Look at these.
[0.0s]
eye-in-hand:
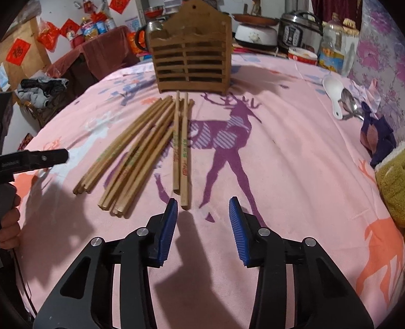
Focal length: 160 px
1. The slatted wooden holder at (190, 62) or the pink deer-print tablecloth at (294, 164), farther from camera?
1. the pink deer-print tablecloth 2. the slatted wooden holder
2
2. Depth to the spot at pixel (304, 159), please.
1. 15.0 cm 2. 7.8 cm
1
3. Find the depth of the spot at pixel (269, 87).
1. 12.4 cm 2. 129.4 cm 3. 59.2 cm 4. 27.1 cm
4
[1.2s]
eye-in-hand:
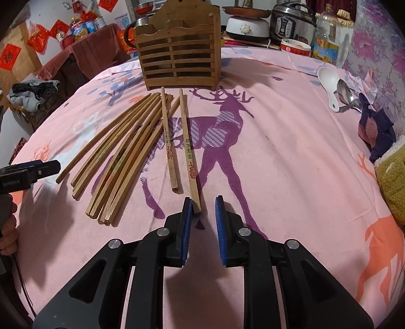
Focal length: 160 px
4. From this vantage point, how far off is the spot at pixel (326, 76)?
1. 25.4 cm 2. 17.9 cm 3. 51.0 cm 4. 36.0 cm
1
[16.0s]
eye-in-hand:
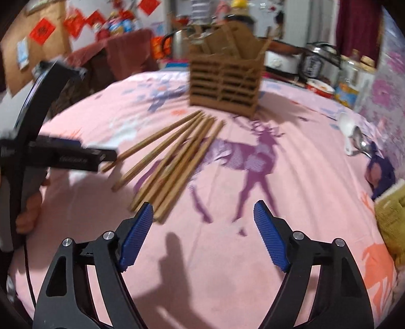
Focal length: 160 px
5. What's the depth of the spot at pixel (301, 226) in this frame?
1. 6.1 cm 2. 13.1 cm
2
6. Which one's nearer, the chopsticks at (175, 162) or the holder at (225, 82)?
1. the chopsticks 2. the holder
1
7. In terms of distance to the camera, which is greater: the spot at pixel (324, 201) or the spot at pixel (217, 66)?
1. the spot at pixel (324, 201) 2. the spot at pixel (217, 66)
2
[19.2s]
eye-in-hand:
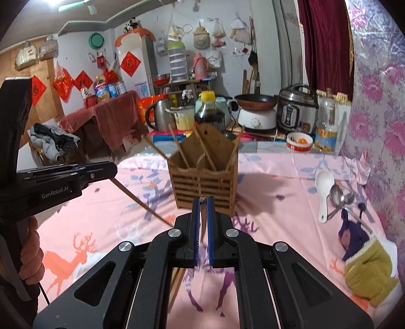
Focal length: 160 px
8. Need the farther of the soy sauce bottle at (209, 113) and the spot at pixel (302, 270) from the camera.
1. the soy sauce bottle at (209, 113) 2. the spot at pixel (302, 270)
1
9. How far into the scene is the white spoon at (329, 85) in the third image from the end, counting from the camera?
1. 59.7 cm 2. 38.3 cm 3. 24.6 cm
3
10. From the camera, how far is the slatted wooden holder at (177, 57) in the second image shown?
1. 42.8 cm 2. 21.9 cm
2
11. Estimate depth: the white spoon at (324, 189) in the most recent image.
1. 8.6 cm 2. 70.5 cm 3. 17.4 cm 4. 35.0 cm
4
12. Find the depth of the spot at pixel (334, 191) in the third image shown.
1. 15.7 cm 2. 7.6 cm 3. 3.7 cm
1
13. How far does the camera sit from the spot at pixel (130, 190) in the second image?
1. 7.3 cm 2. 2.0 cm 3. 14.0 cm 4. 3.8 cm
3
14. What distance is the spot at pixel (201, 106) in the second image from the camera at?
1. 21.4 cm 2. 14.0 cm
1
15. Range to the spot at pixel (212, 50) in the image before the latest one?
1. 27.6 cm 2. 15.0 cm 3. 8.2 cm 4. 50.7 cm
1
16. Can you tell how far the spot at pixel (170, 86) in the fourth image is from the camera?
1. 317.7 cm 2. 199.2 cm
2
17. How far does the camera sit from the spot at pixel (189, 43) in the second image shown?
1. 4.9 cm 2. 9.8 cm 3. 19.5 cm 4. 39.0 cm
3
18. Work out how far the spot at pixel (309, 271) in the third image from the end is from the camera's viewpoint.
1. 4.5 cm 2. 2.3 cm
1
